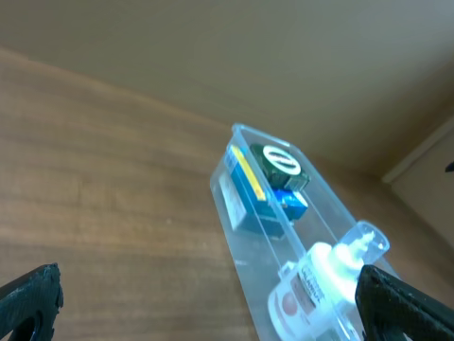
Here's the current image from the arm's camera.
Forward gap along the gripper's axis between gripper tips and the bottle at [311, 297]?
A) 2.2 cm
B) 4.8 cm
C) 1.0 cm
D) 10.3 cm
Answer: D)
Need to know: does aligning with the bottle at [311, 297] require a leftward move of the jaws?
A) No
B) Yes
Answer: A)
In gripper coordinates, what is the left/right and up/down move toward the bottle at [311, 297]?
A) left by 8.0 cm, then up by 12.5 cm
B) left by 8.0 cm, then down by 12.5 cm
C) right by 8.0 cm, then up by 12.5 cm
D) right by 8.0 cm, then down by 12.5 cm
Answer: D)
